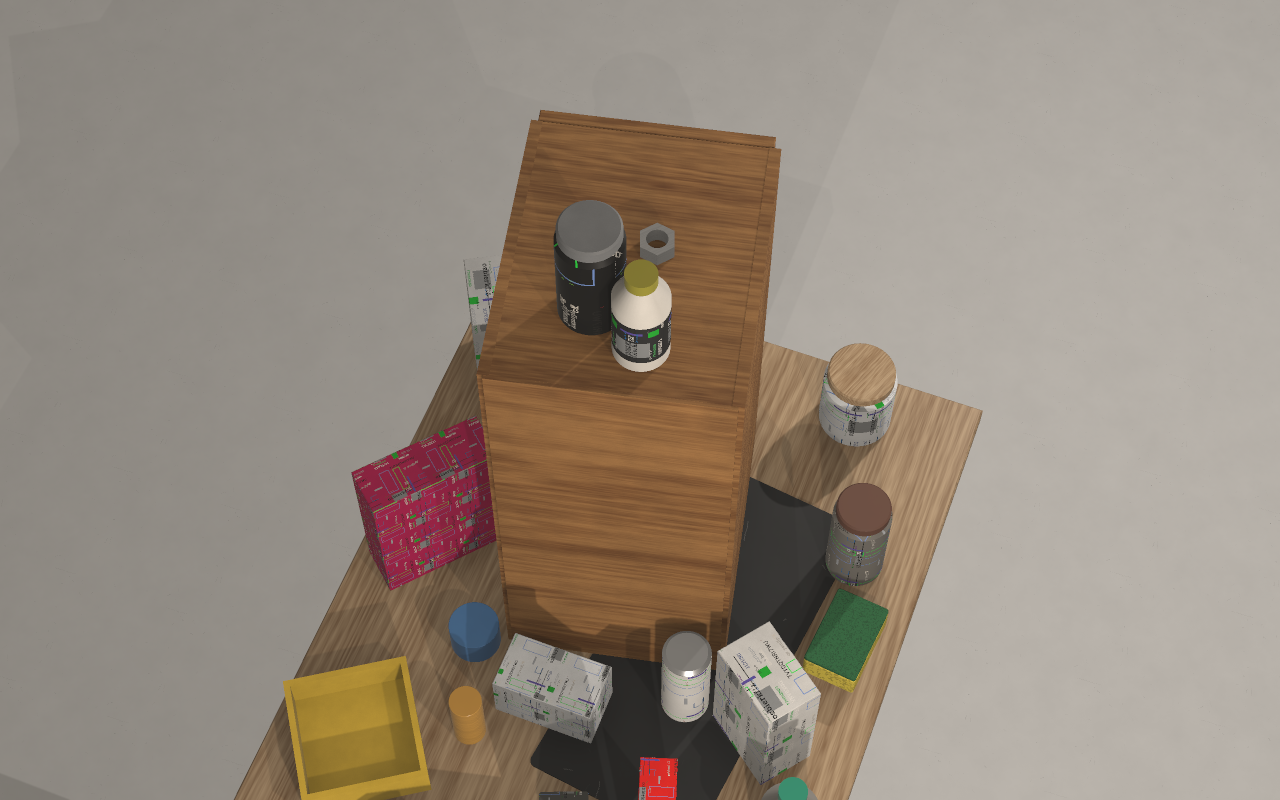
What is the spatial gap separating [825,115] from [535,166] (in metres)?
1.839

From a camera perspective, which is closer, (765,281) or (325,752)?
(765,281)

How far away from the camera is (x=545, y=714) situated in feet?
7.947

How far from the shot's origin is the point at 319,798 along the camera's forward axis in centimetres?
237.0

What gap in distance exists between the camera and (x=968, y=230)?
3.775 m

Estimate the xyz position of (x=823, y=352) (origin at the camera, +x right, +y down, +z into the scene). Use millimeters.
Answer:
(302, -78, 3650)

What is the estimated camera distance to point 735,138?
2.150m

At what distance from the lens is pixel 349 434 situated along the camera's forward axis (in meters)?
3.570

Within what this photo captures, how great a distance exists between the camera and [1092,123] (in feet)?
12.769

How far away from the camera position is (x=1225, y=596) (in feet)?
11.236

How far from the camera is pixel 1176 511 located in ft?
11.484

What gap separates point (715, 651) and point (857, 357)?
0.391 metres

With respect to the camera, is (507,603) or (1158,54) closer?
(507,603)

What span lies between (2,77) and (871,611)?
2.171 m

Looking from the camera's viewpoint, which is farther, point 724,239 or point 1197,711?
point 1197,711

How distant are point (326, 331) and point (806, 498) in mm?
1304

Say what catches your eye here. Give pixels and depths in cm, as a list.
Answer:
- cylinder (467,715): 237.9 cm
- nut (660,235): 208.2 cm

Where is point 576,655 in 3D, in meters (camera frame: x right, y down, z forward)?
(-0.069, 0.279, 2.421)
